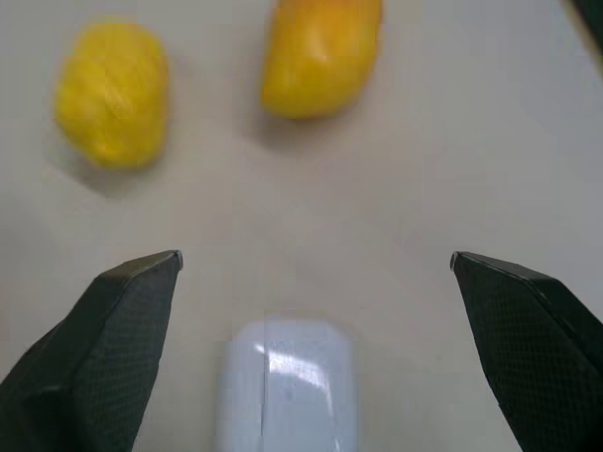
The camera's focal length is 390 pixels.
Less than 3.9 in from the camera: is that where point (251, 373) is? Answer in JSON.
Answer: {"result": false}
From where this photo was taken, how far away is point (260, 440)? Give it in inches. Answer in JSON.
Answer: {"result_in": 5.6}
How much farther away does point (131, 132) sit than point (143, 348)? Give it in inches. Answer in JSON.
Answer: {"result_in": 3.9}
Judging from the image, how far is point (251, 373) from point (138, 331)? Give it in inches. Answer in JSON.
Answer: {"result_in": 3.5}
